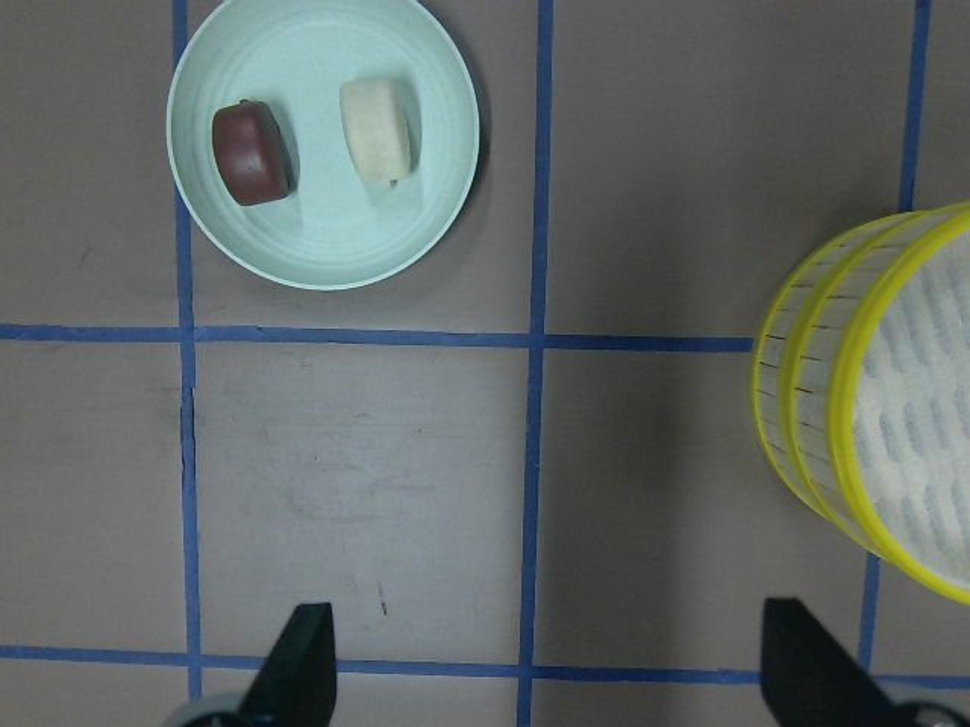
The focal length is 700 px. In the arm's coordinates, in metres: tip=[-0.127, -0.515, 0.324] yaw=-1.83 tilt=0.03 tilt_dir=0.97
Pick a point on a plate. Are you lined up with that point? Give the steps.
Plate: at (341, 230)
Going straight down, the gripper lands at: (521, 404)
Offset right in the image ≈ -0.121 m
Offset up in the image ≈ 0.119 m
Image right, in the arm's axes = (cos(yaw), sin(yaw)) = (cos(-1.83), sin(-1.83)) = (-0.256, -0.967)
Image up, in the arm's axes = (-sin(yaw), cos(yaw)) = (0.967, -0.256)
Move = offset right * image right + offset up * image up = -0.121 * (-0.256, -0.967) + 0.119 * (0.967, -0.256) = (0.146, 0.087) m
New position = tip + move = (-0.127, -0.515) + (0.146, 0.087) = (0.019, -0.428) m
Length of the move = sqrt(0.146^2 + 0.087^2) = 0.170 m
Lined up (within 0.02 m)? 0.170 >= 0.02, so no
